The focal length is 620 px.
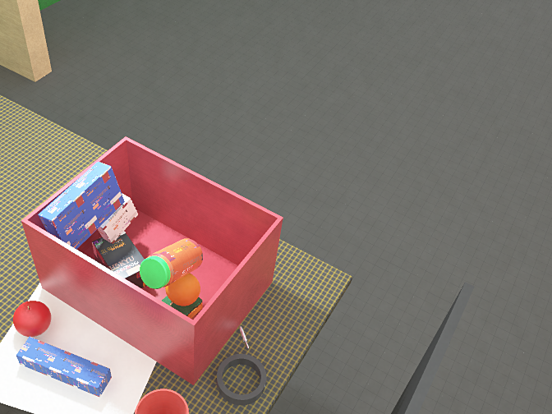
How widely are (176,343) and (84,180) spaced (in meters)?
0.373

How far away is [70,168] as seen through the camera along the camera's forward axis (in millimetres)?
1556

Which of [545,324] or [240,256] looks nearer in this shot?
[240,256]

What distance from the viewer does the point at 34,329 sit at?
119.2cm

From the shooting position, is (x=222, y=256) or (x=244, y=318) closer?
(x=244, y=318)

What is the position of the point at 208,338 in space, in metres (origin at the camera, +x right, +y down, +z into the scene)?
(-0.126, 0.243, 1.141)

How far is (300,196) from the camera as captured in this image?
285.3cm

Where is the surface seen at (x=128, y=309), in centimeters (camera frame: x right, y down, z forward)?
(-27.4, 19.0, 113.8)

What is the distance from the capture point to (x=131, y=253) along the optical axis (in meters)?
1.314

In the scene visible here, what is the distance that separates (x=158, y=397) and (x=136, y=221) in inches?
19.66

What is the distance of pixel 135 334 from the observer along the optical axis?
119.6 centimetres

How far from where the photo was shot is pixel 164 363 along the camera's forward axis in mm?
1206

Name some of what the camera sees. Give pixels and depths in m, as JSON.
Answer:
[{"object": "box", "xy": [118, 221], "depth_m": 1.308}, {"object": "jar", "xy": [171, 264], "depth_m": 1.146}]

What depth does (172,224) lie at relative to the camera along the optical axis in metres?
1.442

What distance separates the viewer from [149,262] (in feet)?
3.742

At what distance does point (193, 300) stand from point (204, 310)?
7.62 inches

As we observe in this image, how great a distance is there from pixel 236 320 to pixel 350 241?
1.501m
